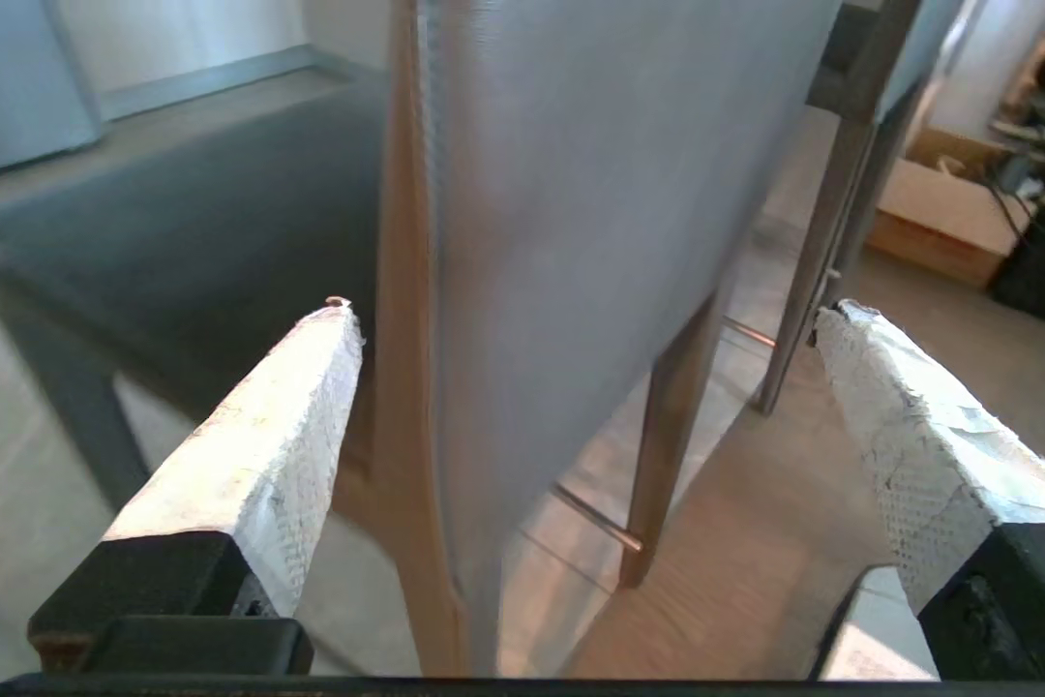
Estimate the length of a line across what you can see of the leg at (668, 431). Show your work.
Physical span ≈ 4.7 cm
Opposite edges: (644, 424), (689, 438)
Span in the image = √((689 - 644)² + (438 - 424)²) = 47 px
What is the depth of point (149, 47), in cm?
168.5
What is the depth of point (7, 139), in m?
1.45
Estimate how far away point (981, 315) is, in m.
1.43
